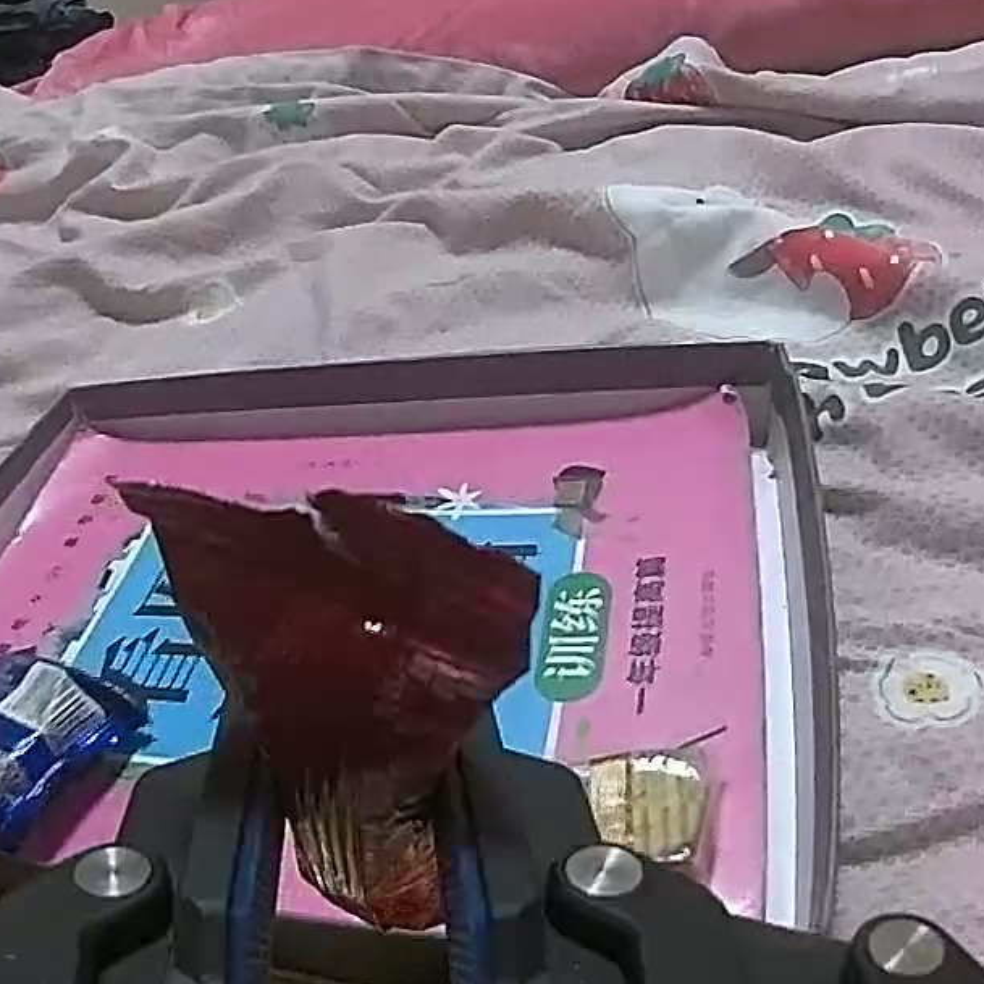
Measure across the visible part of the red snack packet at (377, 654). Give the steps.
True size ≈ 2.9 cm
Endpoints: (250, 717), (533, 578)
Size in pixels = sqrt((533 - 250)^2 + (717 - 578)^2) = 315 px
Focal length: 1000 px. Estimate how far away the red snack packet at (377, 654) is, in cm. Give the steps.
Depth = focal length * true size / size in pixels = 1000 * 2.9 / 315 = 9.2 cm
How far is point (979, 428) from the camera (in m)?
0.28
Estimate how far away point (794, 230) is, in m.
0.38
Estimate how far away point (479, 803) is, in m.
0.09
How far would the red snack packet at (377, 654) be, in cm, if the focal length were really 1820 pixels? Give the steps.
Depth = focal length * true size / size in pixels = 1820 * 2.9 / 315 = 16.8 cm
